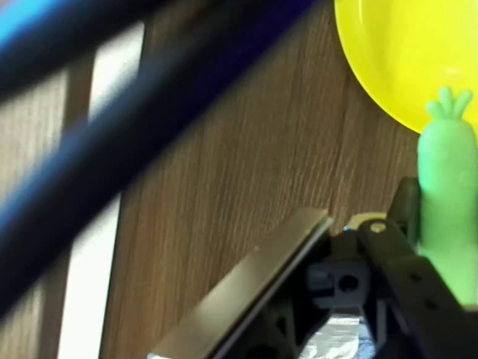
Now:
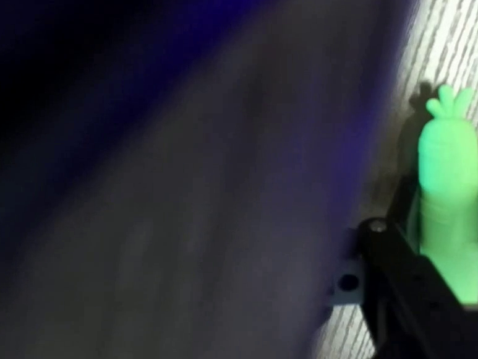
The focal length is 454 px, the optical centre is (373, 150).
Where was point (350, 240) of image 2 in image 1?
on the gripper
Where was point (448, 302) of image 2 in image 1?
on the gripper
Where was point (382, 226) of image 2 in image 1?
on the gripper
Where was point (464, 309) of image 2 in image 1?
on the gripper
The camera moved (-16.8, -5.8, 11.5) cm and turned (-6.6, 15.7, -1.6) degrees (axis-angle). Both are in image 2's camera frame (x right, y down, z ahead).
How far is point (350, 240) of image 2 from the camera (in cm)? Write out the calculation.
Same point in image 1: it moves with the camera, so can't triangulate
Depth ≈ 12.2 cm
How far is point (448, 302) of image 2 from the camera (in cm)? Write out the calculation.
Same point in image 1: it moves with the camera, so can't triangulate
Depth ≈ 8.9 cm
